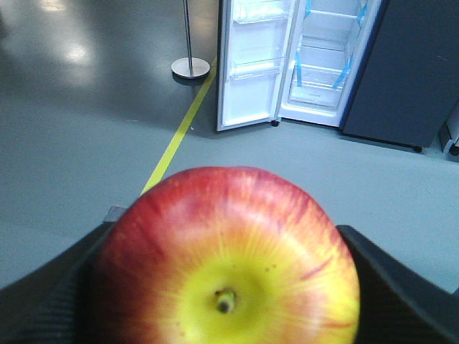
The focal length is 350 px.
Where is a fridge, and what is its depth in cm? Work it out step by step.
Position in the image: (290, 54)
Edges: (219, 65), (361, 65)
Apparent size = 361 - 219 = 142 px
Real size ~ 73.5 cm
Depth = focal length * real size / apparent size = 350 * 73.5 / 142 = 181.2 cm
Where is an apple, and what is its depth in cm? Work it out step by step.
Position in the image: (225, 256)
Edges: (97, 255), (350, 255)
Apparent size = 350 - 97 = 253 px
Real size ~ 6.6 cm
Depth = focal length * real size / apparent size = 350 * 6.6 / 253 = 9.1 cm
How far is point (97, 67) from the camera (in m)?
2.512
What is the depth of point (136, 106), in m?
2.179
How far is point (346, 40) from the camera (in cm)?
215.4
